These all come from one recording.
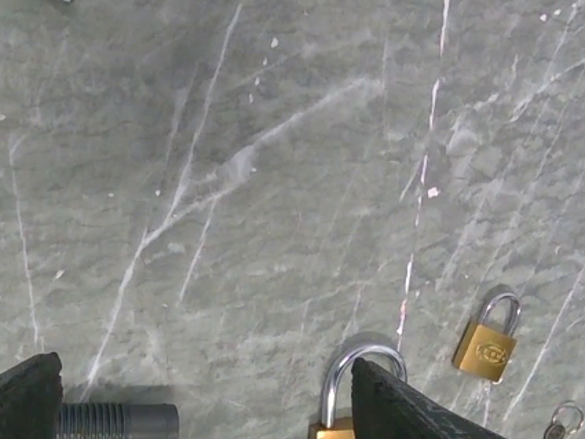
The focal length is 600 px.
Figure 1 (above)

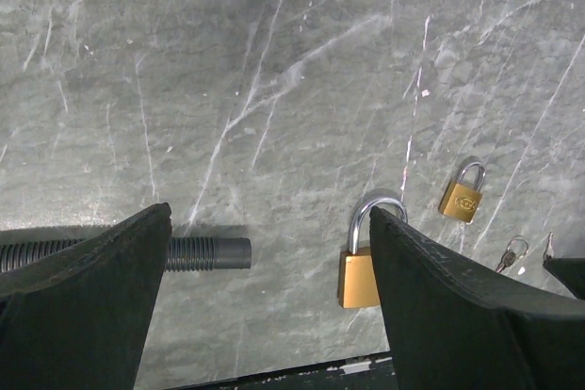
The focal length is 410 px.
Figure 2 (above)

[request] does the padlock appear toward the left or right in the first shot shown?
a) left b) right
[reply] b) right
